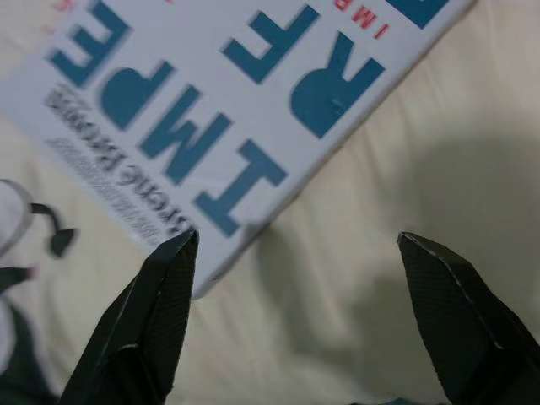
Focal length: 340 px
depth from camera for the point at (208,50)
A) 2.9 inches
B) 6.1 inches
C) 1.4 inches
B) 6.1 inches
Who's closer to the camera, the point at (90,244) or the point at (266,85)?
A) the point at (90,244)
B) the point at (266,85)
B) the point at (266,85)
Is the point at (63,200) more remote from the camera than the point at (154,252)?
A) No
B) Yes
B) Yes
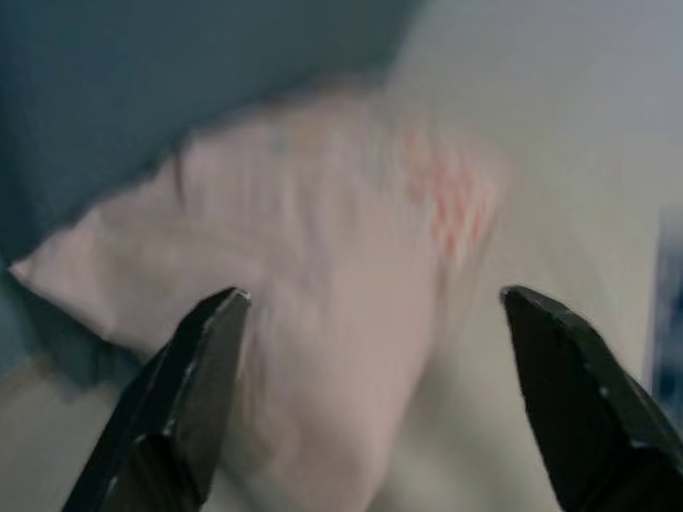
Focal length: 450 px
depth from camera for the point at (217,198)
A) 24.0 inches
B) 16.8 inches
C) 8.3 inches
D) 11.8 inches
B) 16.8 inches
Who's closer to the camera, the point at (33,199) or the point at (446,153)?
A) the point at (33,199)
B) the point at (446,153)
A) the point at (33,199)
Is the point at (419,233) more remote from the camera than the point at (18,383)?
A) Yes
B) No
B) No
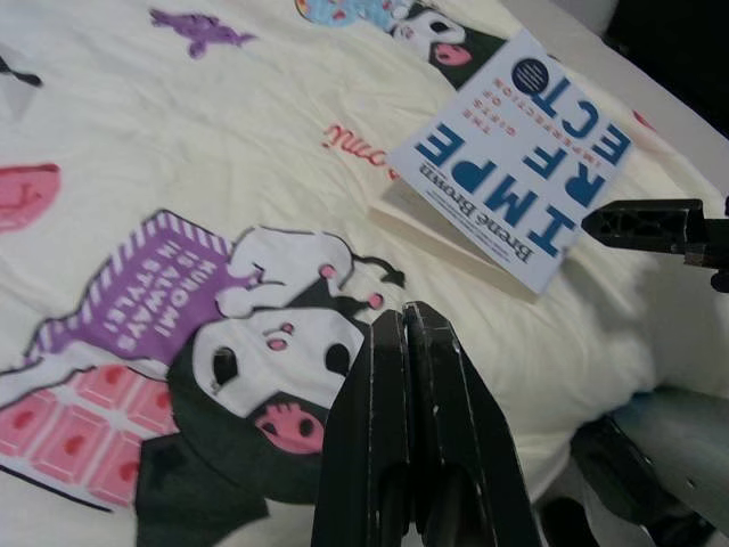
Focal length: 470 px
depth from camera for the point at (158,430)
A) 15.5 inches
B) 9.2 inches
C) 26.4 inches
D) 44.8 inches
B) 9.2 inches
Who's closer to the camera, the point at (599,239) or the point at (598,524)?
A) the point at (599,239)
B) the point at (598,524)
A) the point at (599,239)
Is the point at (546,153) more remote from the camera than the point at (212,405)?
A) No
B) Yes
B) Yes
